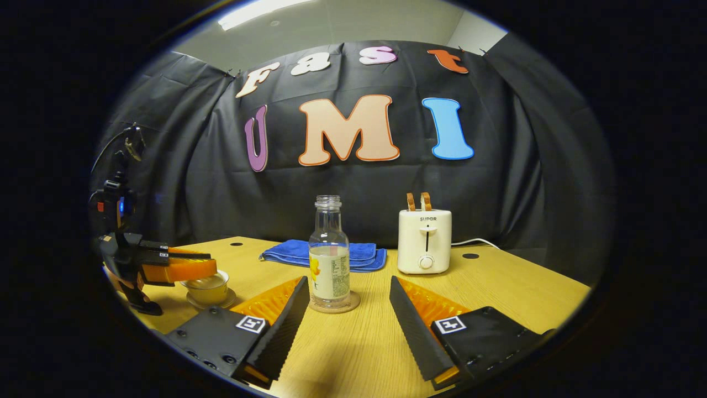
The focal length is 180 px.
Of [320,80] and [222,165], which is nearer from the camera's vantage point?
[320,80]

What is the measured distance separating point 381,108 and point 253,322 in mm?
725

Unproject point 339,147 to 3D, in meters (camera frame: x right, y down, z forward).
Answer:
(-0.051, -0.237, 0.619)

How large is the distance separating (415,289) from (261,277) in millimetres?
366

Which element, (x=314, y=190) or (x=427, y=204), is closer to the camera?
(x=427, y=204)

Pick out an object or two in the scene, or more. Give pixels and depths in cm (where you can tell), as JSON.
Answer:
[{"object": "teacup", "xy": [207, 290]}, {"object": "clear water bottle", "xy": [329, 249]}, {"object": "white toaster", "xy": [424, 240], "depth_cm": 34.8}, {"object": "folded blue cloth", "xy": [298, 251], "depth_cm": 49.6}, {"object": "round coaster", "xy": [353, 303], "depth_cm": 25.2}]

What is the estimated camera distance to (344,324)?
0.640 feet

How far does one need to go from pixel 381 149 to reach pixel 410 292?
56.3cm

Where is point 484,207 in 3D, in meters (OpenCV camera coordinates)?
(0.472, 0.012, 0.512)

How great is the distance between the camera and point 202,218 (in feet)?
2.644

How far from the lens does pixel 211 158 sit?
0.791 metres

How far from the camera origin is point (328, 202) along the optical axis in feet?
0.816

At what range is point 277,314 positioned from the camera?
7.7cm

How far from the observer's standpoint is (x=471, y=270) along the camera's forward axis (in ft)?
1.089

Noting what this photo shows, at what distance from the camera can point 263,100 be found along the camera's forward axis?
69.6 cm

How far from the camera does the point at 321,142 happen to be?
634mm

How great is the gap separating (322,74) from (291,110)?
0.267 metres

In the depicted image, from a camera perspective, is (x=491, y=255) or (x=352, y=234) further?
(x=352, y=234)
